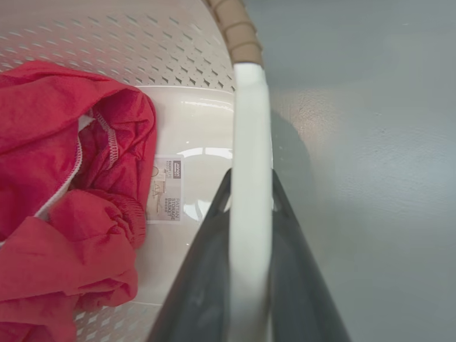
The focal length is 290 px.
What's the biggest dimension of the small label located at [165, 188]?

About 2.1 inches.

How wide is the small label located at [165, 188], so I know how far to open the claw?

About 1.0 inches.

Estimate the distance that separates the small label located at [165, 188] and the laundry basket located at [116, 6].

About 5.1 inches.

